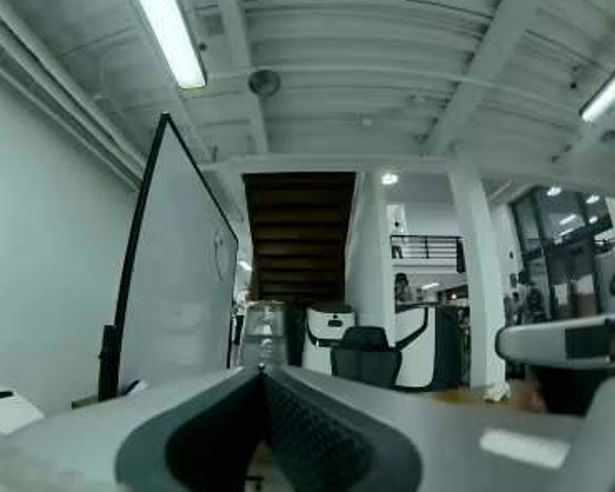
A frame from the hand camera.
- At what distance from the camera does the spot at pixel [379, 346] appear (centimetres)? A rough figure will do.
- 173 centimetres
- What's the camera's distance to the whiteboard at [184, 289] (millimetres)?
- 757 millimetres
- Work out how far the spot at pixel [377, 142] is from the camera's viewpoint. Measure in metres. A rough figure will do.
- 2.42 metres
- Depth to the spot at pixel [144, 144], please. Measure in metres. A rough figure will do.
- 2.08 metres
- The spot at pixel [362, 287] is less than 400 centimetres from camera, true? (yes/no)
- yes
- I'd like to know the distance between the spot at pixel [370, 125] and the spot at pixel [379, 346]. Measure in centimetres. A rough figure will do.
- 186 centimetres
